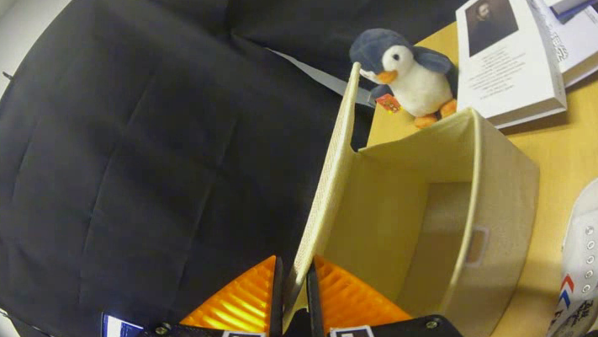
the surface at (369,75) distance from lens	16.2 in
the plush penguin at (410,77) → the storage box at (485,211) length	12.3 in
the surface at (192,300) camera depth	32.7 in
which farther the storage box at (485,211) vs the plush penguin at (410,77)	the plush penguin
farther from viewpoint the surface at (85,207) vs the surface at (284,121)	the surface at (284,121)
the surface at (280,167) or the surface at (461,136) farther away	the surface at (280,167)
